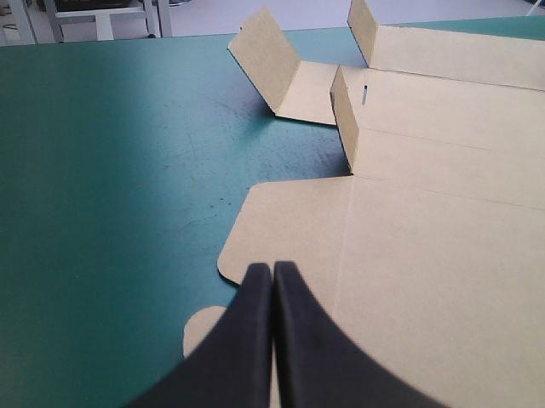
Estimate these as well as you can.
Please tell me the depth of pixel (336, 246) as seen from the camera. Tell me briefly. Looks like 36.1cm.
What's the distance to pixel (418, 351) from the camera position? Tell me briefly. Pixel (418, 351) sits about 28.9cm away.
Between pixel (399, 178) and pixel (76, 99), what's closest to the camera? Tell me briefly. Pixel (399, 178), by the look of it.
